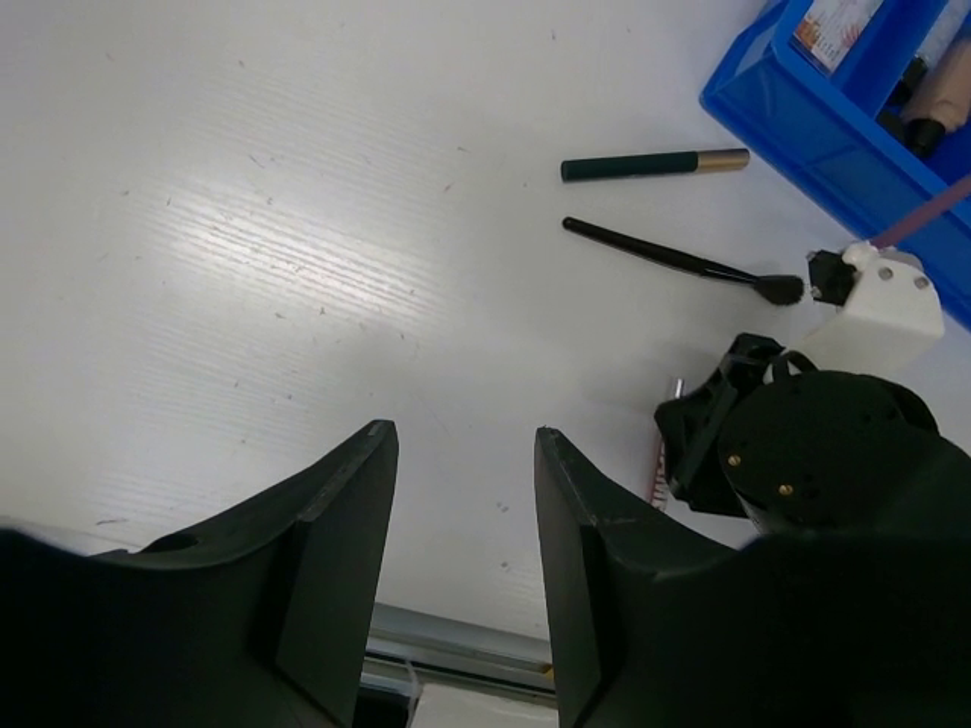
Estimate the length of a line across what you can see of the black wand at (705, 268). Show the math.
True size ≈ 16.1 cm
Endpoints: (580, 236), (802, 294)
Size in the image = √((802 − 580)² + (294 − 236)²) = 229 px
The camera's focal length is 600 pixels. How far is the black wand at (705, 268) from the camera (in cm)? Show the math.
Depth = focal length × true size ÷ size in the image = 600 × 16.1 ÷ 229 = 42.2 cm
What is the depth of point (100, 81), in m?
0.34
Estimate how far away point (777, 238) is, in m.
0.42
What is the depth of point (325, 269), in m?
0.37
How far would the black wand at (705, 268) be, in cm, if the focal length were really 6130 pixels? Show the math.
Depth = focal length × true size ÷ size in the image = 6130 × 16.1 ÷ 229 = 431.0 cm
